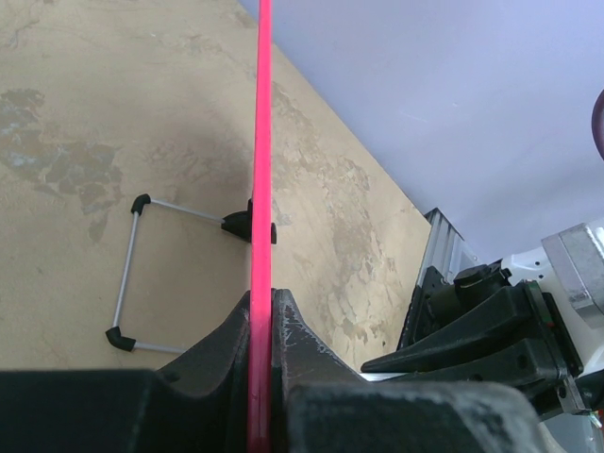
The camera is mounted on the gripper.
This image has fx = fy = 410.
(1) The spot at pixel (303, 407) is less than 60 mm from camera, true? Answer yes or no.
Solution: Yes.
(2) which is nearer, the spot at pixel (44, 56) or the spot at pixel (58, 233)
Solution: spot at pixel (58, 233)
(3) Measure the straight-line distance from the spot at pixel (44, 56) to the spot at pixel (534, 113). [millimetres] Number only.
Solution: 755
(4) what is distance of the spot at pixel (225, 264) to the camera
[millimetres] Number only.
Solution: 447
